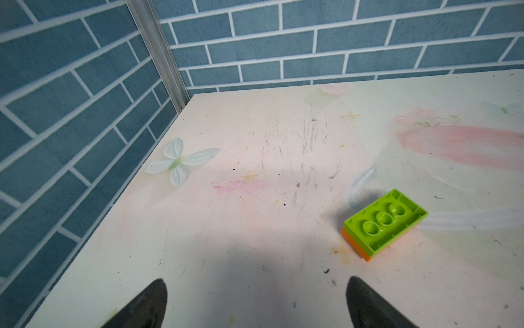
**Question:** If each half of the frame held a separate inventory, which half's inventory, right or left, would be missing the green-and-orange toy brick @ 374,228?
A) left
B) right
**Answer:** A) left

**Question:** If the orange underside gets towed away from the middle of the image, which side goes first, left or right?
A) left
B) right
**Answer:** B) right

